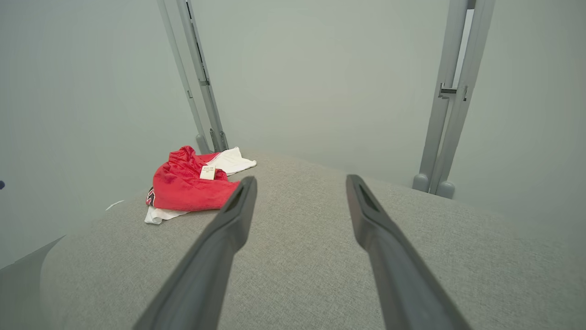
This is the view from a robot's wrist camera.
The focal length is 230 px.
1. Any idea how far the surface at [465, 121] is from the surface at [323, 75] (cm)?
42.1
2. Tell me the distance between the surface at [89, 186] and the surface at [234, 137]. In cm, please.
64.1
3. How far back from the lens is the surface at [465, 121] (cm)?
54.5
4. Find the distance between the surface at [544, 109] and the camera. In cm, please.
44.2
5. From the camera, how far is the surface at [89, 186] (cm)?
86.7
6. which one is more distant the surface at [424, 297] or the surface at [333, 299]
surface at [333, 299]
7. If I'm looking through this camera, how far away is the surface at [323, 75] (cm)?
73.8
